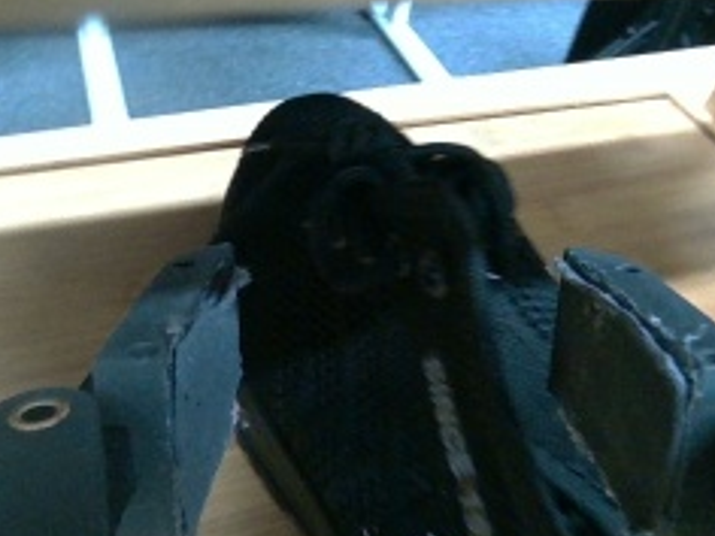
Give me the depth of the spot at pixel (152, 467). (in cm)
roughly 7.2 cm

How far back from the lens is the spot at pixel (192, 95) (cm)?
roughly 135.9 cm

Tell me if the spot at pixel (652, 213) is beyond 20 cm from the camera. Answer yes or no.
yes

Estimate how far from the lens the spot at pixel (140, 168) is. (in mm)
roughly 282 mm

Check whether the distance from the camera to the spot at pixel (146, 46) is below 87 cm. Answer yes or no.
no

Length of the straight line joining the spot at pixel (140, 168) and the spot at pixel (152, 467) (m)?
roughly 0.231 m

